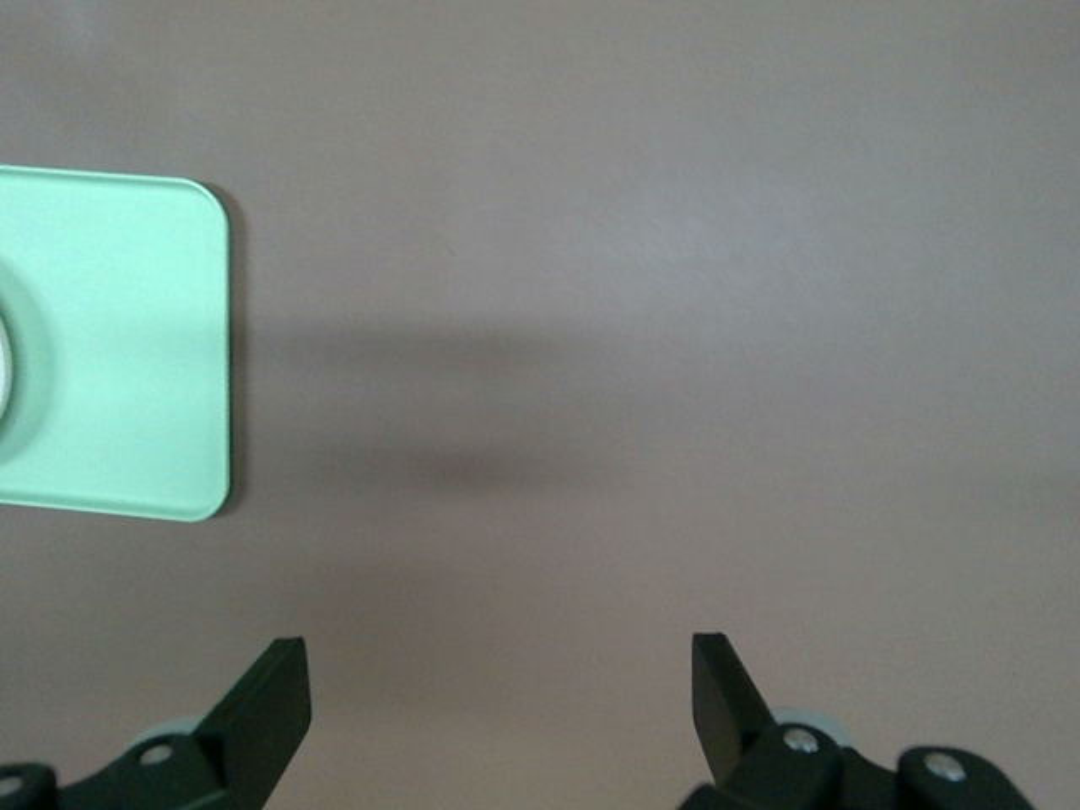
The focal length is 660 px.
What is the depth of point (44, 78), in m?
0.482
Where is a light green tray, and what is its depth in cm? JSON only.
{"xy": [113, 260], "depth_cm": 49.9}
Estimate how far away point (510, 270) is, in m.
0.483
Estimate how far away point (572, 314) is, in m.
0.485
